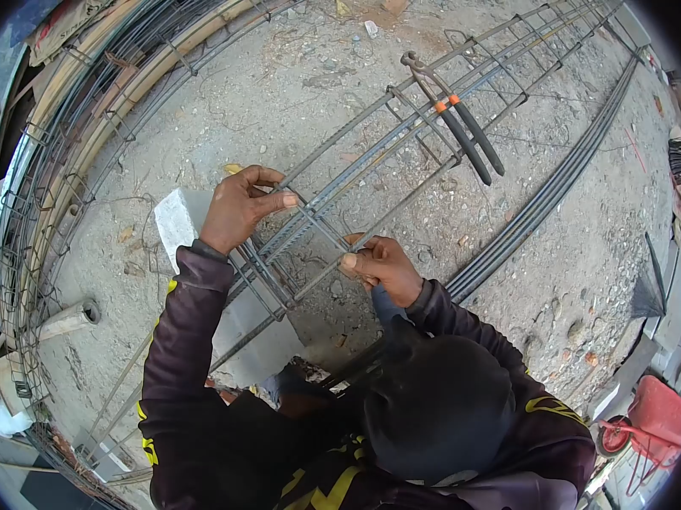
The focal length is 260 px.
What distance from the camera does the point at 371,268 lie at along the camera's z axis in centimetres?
32.9

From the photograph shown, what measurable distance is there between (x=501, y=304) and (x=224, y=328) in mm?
618

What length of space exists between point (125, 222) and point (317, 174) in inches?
21.42

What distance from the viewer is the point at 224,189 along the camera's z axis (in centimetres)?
27.9

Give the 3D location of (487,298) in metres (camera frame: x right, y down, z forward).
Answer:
(0.360, 0.103, 0.561)

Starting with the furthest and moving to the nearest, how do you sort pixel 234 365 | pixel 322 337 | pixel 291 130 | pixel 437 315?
1. pixel 322 337
2. pixel 291 130
3. pixel 234 365
4. pixel 437 315

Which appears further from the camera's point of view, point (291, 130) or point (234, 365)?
point (291, 130)

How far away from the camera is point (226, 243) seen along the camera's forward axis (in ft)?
0.914

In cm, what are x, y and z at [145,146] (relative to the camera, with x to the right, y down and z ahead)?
(-51.4, -29.6, 51.0)

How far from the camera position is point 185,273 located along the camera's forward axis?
0.251 metres

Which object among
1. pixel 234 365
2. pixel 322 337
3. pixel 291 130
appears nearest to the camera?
pixel 234 365

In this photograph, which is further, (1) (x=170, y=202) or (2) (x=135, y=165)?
(2) (x=135, y=165)

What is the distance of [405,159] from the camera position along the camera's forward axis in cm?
52.6

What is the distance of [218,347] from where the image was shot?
375 millimetres

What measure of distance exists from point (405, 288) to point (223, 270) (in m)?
0.225

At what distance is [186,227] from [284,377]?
386 millimetres

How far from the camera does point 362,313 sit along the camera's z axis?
570 mm

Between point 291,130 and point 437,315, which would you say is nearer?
point 437,315

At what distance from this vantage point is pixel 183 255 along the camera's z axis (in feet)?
0.832

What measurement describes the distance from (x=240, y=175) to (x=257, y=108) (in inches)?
12.81

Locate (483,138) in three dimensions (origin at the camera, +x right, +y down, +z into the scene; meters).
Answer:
(0.206, -0.166, 0.307)

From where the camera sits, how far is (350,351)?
583mm

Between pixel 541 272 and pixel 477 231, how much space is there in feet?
0.802
